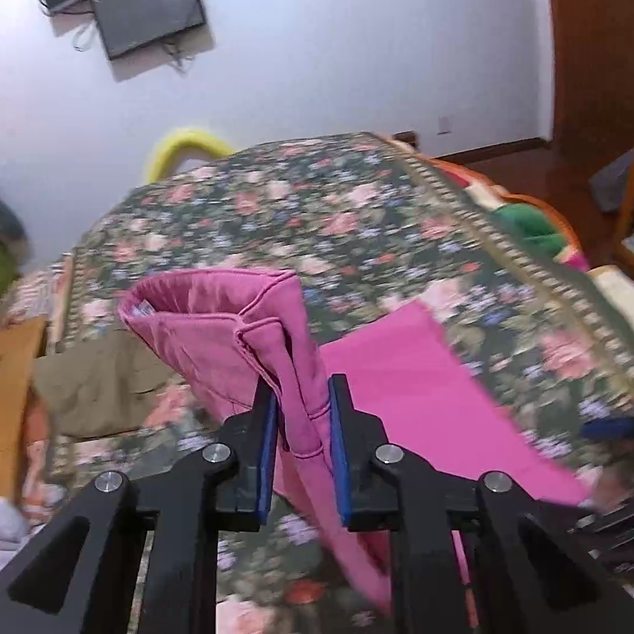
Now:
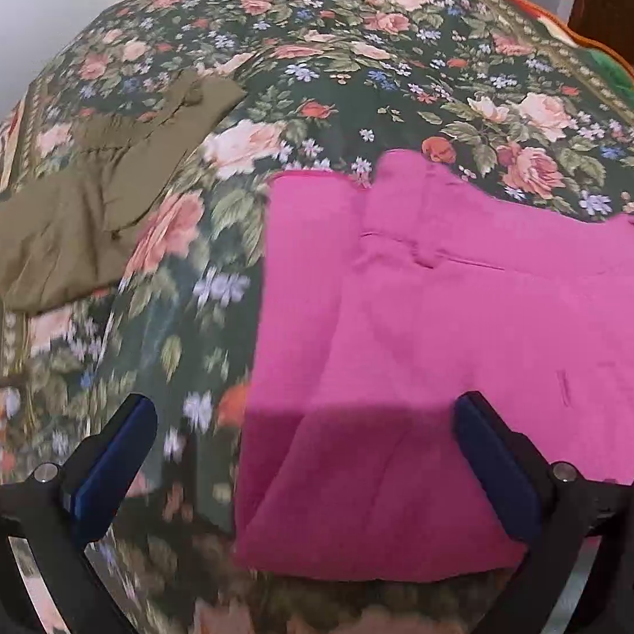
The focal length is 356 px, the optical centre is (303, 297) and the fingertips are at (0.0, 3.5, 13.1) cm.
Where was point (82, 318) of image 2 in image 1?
[115, 447]
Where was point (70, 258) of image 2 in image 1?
[108, 406]
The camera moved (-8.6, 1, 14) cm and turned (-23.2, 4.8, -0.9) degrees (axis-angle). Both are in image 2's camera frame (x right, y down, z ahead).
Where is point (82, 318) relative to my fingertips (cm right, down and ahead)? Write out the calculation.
Match in image 1: (115, 447)
Lens distortion: too large to triangulate
Depth by eye ≈ 25.7 cm
Right of the camera ≈ -18.6 cm
Down from the camera ≈ 1.8 cm
From the fingertips = (right, down, depth) − fingertips = (-18.6, 1.8, 25.7) − (0.0, 3.5, 13.1) = (-18.6, -1.7, 12.6) cm
Between the fingers? no
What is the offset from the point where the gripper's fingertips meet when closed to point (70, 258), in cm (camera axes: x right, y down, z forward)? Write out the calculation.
Match in image 1: (108, 406)
Lens distortion: too large to triangulate
Depth by eye ≈ 26.7 cm
Right of the camera ≈ -20.8 cm
Down from the camera ≈ -3.4 cm
From the fingertips = (right, down, depth) − fingertips = (-20.8, -3.4, 26.7) − (0.0, 3.5, 13.1) = (-20.8, -6.9, 13.6) cm
Between the fingers? no
